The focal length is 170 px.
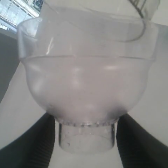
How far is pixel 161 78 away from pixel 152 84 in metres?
0.025

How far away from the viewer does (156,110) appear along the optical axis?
0.399 metres

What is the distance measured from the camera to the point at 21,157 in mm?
67

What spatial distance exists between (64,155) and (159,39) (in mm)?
389

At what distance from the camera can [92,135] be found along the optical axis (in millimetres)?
104

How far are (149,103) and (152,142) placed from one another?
0.351 m

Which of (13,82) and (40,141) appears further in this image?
(13,82)

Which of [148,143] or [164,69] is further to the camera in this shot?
[164,69]

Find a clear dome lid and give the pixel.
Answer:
[87,88]

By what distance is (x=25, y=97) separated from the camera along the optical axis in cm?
57.6

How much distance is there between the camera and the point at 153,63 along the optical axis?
42.4 centimetres

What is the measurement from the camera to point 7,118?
1.921 feet

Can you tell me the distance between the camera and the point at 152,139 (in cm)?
8.4

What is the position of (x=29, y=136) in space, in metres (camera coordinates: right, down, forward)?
(-0.026, 0.025, 0.085)

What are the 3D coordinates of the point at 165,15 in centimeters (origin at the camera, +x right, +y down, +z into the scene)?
(18.6, -15.5, 38.8)

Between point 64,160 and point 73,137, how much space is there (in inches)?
16.07

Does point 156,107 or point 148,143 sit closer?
point 148,143

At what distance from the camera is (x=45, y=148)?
0.316ft
